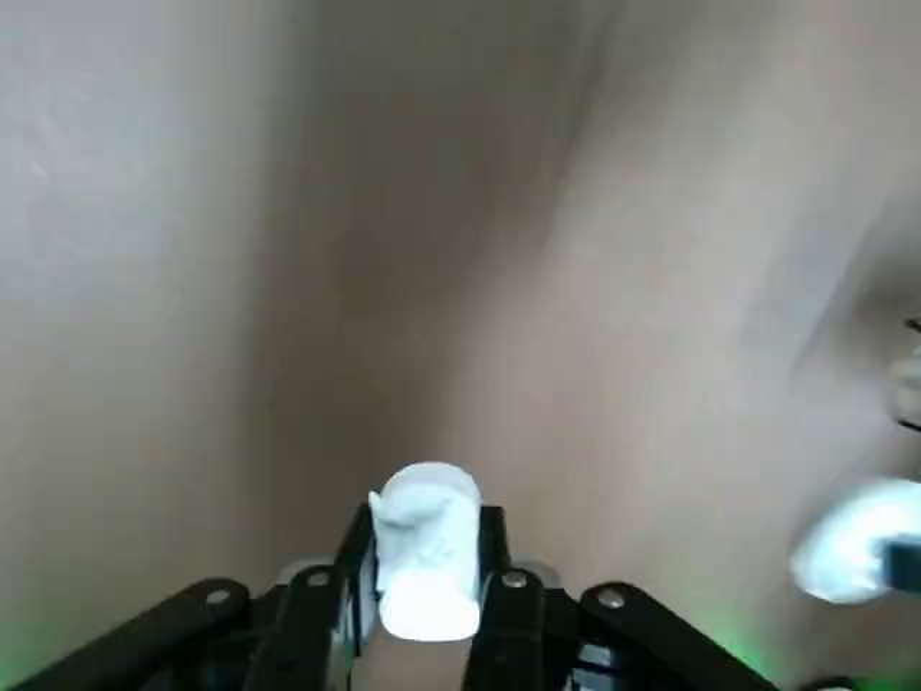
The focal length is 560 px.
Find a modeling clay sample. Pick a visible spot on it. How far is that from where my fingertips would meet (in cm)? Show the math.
Where the fingertips would meet: pixel (433, 534), depth ≈ 15.6 cm
Modeling clay sample: pixel (429, 553), depth ≈ 13.6 cm
Forward = object depth − fingertip depth = 13.6 − 15.6 = -2.0 cm
Right of the fingertips ≈ 0.0 cm
Down from the fingertips ≈ -0.2 cm
Straight-line distance = √(forward² + right² + down²) = √((-2.0)² + 0.0² + (-0.2)²) = 2.0 cm
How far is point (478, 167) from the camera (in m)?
0.332
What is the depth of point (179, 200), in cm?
30.6
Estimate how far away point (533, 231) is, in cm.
35.6
